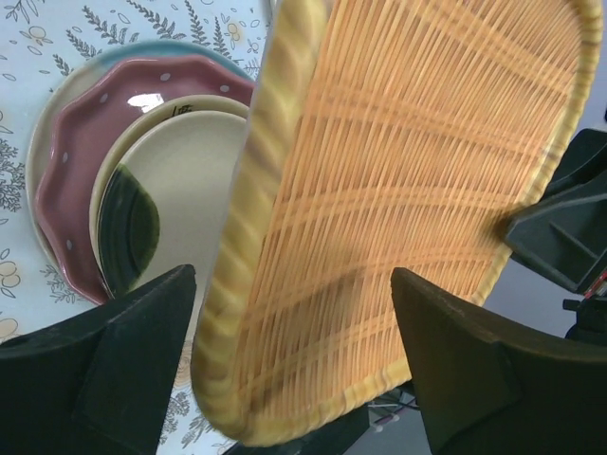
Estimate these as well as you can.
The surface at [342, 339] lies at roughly 154 mm from the camera.
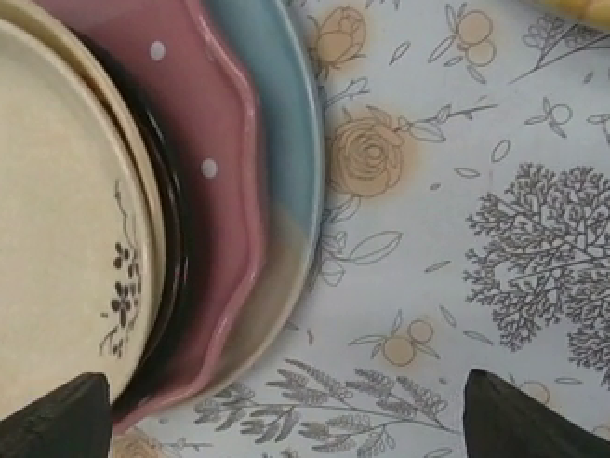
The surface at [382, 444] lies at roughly 258 mm from the camera.
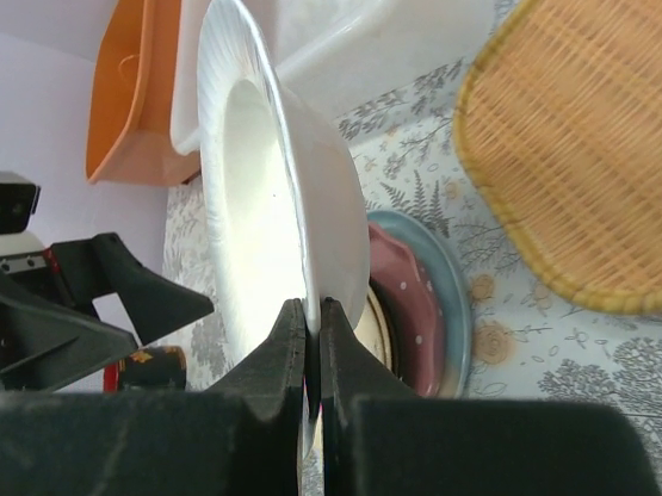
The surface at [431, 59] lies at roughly 364 mm from the camera.
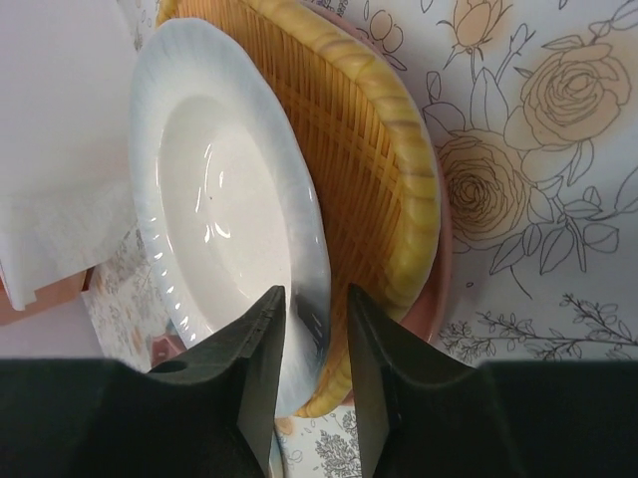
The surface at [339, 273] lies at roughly 167 mm from the camera.
